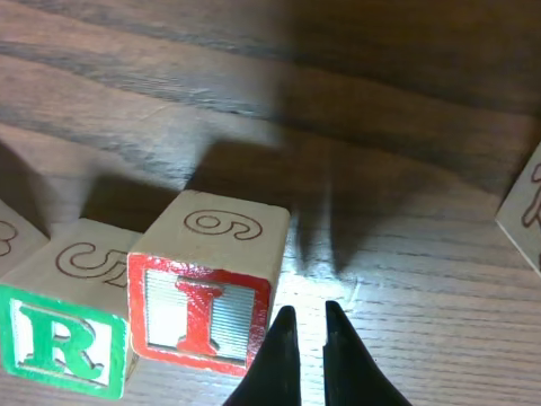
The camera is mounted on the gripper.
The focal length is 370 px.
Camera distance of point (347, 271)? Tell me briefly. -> I'd say 10.3 centimeters.
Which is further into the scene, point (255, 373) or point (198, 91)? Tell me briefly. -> The farther one is point (198, 91).
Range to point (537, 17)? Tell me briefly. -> Around 7.0 centimeters.
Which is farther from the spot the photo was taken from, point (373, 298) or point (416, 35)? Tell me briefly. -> Point (373, 298), it's more distant.
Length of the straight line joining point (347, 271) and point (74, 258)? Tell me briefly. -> 7.2 centimeters or so.
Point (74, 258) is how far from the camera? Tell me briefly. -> 9.7 centimeters from the camera.
